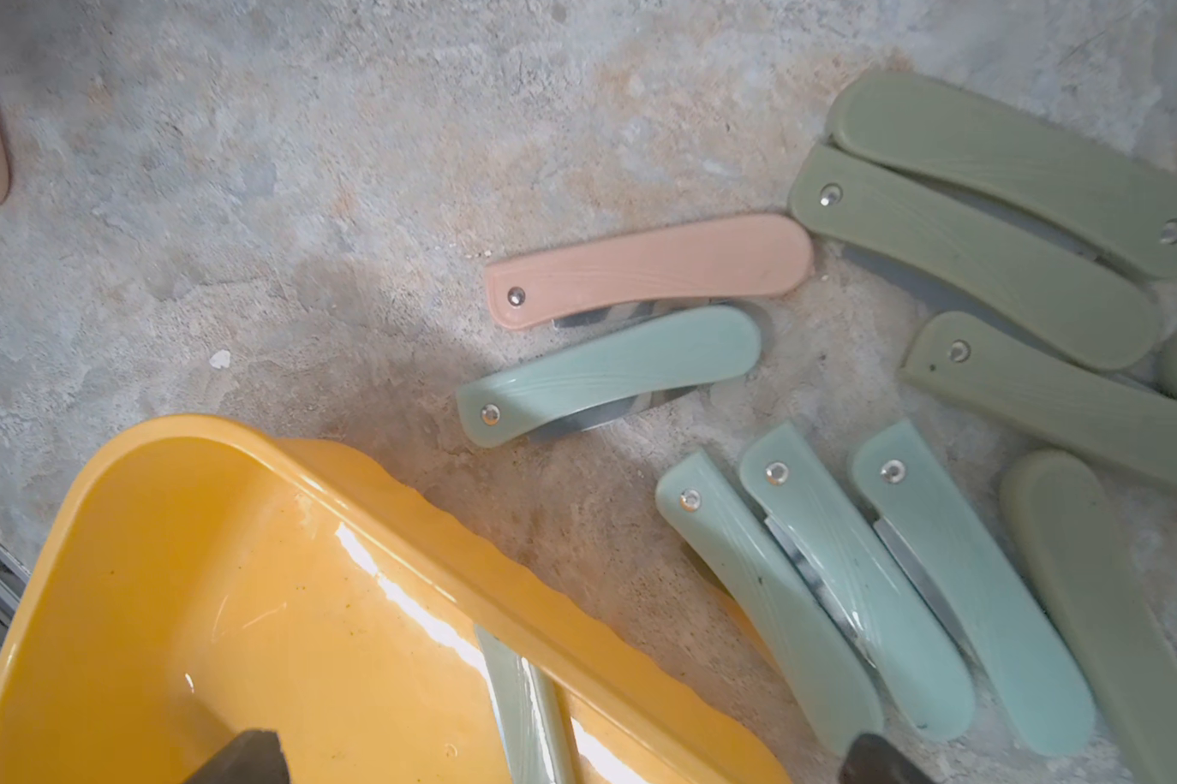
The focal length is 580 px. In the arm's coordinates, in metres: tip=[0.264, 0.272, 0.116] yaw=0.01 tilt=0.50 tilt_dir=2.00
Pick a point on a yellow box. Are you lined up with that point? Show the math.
Yellow box: pixel (158, 594)
Going straight down, the gripper lands at: (626, 582)
Offset right in the image ≈ -0.162 m
Offset up in the image ≈ -0.006 m
Image right, in the arm's axes = (cos(yaw), sin(yaw)) = (cos(0.01), sin(0.01)) = (1.000, 0.010)
Image up, in the arm's axes = (-sin(yaw), cos(yaw)) = (-0.010, 1.000)
Move = offset right × image right + offset up × image up = -0.162 × (1.000, 0.010) + (-0.006) × (-0.010, 1.000) = (-0.162, -0.008) m
Target = tip + move = (0.264, 0.272) + (-0.162, -0.008) = (0.102, 0.264) m
Distance to move = √((-0.162)² + (-0.008)²) = 0.162 m
Lined up (within 0.02 m)? 0.162 ≥ 0.02, so no
